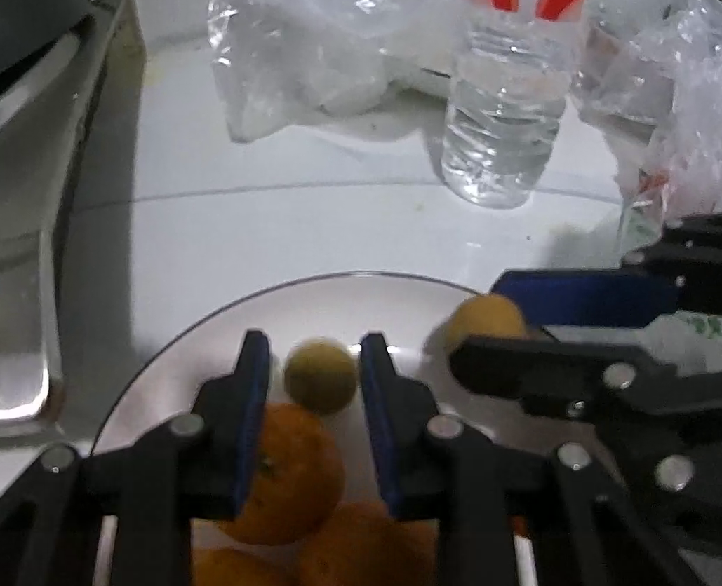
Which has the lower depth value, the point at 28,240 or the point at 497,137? The point at 28,240.
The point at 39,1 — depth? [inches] 6.6 inches.
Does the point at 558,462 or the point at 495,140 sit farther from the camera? The point at 495,140.
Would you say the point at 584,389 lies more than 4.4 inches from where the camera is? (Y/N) N.
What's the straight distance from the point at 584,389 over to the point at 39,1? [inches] 13.2 inches.
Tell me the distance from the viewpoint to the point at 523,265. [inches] 8.1 inches.
